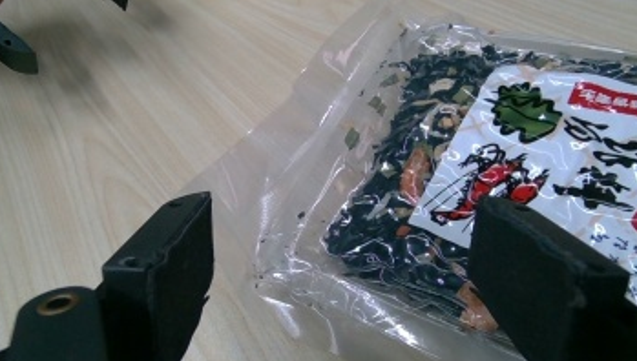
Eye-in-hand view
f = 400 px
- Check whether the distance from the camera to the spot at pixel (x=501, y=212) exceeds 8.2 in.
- No.
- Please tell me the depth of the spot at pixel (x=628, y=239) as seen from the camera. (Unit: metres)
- The depth is 0.127 m.
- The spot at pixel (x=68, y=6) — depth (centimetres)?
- 34.5 cm, roughly.
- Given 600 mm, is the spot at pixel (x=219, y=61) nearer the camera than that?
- Yes.
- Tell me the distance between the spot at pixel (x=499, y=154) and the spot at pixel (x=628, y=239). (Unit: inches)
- About 1.9 in.
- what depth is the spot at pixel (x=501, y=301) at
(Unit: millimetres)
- Looks like 85 mm.
